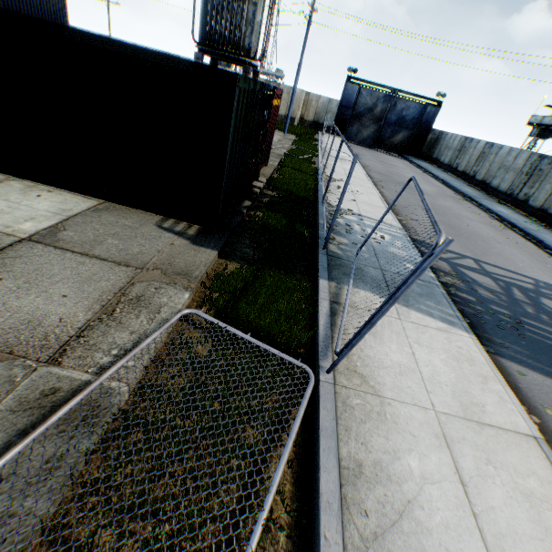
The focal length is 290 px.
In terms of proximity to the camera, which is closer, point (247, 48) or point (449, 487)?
point (449, 487)

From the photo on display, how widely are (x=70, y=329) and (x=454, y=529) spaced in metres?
4.50

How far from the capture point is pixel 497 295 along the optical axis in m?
7.64

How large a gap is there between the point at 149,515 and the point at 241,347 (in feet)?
6.72

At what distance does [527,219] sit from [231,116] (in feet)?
65.1

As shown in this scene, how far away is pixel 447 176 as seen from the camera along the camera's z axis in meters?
26.5

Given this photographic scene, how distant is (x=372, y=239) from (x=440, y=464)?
20.3 feet

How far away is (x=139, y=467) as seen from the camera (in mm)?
2668

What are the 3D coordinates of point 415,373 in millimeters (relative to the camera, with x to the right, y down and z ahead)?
(2025, 1416, 4226)

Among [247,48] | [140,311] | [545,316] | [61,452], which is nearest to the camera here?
[61,452]

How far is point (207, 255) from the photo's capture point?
5.61m

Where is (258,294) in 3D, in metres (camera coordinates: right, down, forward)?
(-0.31, 0.32, 5.07)

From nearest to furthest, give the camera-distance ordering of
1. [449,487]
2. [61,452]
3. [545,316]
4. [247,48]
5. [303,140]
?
[61,452] → [449,487] → [545,316] → [247,48] → [303,140]

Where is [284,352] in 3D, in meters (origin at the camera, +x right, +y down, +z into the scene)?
(0.12, 1.09, 4.16)

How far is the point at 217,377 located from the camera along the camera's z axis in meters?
3.57

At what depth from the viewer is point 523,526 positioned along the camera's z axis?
283 cm

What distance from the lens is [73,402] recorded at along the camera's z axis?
2.74 meters

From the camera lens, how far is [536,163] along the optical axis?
60.9ft

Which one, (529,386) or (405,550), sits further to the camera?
(529,386)

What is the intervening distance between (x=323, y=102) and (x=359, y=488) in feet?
126

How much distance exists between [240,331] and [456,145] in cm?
3402

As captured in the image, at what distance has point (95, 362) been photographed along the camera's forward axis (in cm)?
323
